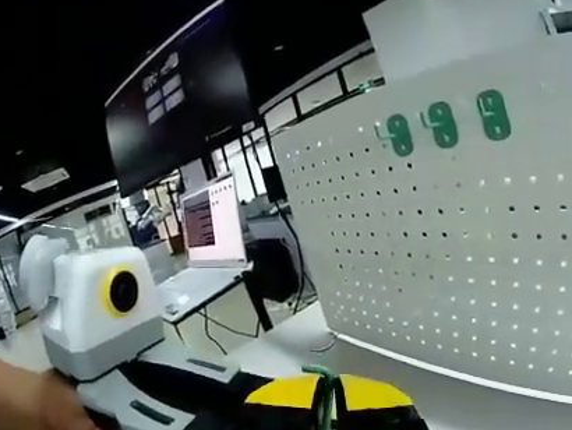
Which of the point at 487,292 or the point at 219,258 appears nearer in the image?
the point at 487,292

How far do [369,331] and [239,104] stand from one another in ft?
1.636

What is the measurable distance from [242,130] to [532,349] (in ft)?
2.010

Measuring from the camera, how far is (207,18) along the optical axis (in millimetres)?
573

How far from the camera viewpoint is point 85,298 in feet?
0.374

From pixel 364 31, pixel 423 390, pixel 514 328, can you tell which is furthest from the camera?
pixel 364 31

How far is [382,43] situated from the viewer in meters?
2.518

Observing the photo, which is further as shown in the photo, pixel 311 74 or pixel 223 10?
pixel 311 74

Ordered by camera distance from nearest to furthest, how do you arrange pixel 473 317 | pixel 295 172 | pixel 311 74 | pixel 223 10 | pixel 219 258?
pixel 473 317, pixel 295 172, pixel 223 10, pixel 219 258, pixel 311 74

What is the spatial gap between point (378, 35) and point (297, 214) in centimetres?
288.9

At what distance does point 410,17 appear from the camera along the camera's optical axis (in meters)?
2.198

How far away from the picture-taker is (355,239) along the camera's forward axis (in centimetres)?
39.0

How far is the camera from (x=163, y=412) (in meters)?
0.104

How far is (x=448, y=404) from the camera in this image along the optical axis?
262 mm

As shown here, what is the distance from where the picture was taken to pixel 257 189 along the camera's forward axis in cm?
529.5

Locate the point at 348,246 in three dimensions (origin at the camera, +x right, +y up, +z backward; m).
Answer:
(0.087, -0.044, -0.406)

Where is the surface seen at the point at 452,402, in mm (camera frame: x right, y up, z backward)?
(196, -227, -261)

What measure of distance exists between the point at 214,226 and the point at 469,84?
0.728 meters

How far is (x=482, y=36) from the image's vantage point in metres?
1.800

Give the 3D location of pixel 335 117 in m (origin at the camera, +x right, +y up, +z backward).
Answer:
(0.059, 0.121, -0.349)

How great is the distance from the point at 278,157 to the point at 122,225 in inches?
219.39

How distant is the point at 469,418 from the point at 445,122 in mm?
325

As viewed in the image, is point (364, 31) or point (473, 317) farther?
point (364, 31)
